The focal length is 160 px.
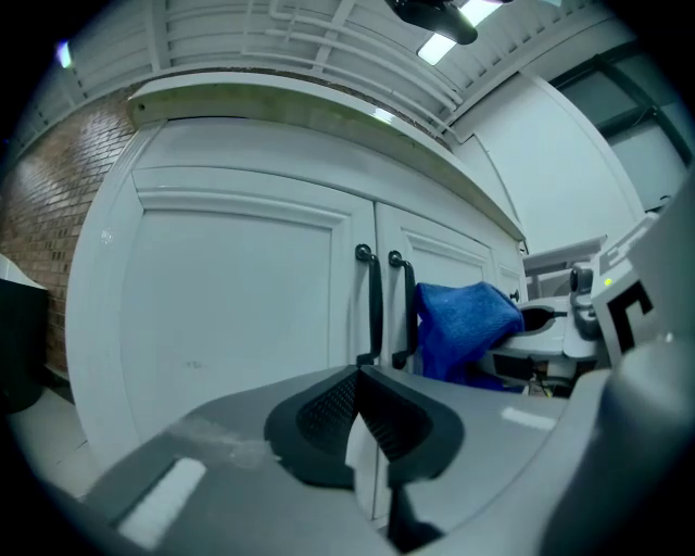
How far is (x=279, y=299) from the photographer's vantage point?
0.13m

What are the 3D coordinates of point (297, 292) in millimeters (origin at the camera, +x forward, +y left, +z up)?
(134, 47, -7)

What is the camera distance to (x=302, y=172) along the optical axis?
0.15 metres

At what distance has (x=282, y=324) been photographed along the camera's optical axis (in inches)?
4.93

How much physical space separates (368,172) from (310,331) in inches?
7.73

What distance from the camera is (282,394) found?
2.37 inches

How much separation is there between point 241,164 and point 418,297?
0.21 metres

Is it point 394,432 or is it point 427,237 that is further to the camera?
point 427,237

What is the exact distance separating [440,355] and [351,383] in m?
0.07

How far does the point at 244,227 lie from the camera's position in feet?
0.40

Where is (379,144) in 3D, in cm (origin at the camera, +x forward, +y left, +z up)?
(18.7, -3.7, 19.4)

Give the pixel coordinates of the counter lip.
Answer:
(273, 92)

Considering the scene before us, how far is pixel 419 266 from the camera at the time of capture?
0.639 ft

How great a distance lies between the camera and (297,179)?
0.15 metres

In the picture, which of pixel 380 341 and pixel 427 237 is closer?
pixel 380 341

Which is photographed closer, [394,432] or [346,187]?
[394,432]

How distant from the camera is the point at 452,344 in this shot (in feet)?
0.31

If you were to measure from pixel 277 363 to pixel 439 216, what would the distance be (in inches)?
11.01
